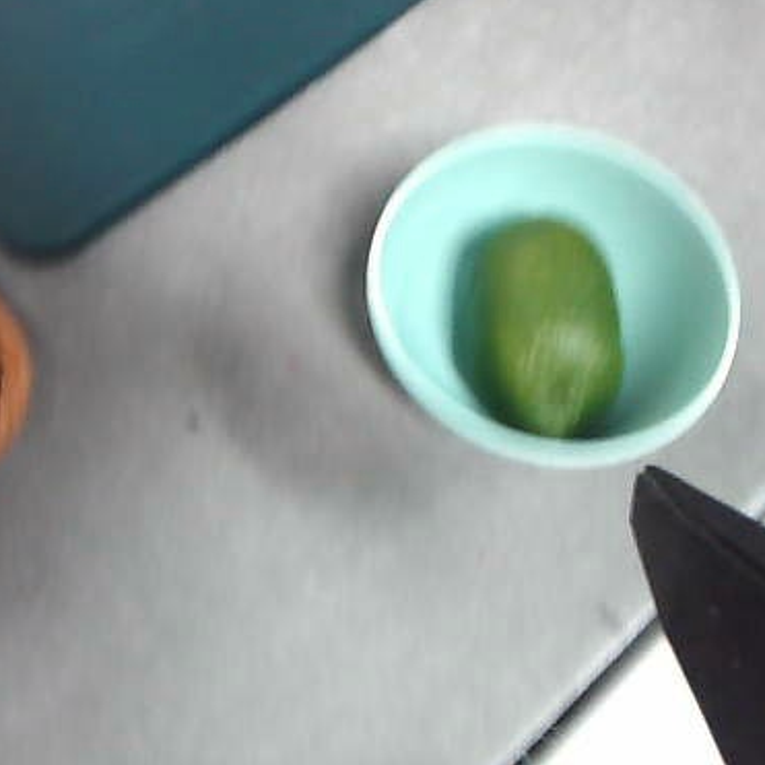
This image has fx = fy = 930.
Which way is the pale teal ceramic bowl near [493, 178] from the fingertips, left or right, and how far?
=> right: 73 mm
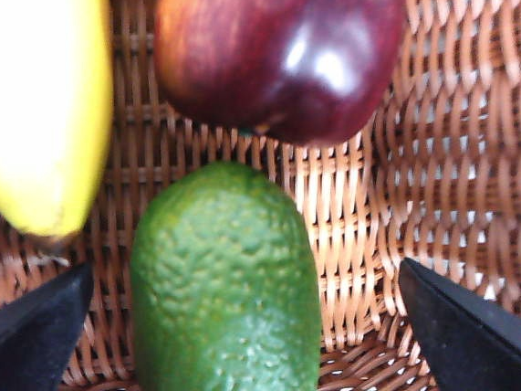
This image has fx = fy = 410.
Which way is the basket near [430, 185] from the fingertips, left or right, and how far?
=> right: 59 mm
